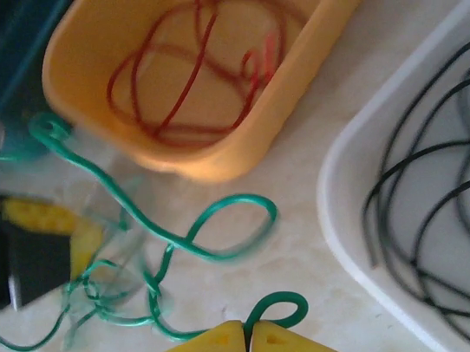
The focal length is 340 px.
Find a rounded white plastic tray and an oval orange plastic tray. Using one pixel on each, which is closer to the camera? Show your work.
Rounded white plastic tray: at (339, 217), depth ≈ 15.2 cm
Oval orange plastic tray: at (200, 160), depth ≈ 17.6 cm
Depths: 15.2 < 17.6
Answer: rounded white plastic tray
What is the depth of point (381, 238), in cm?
19.7
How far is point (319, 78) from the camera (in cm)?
24.0
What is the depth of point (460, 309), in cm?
18.0
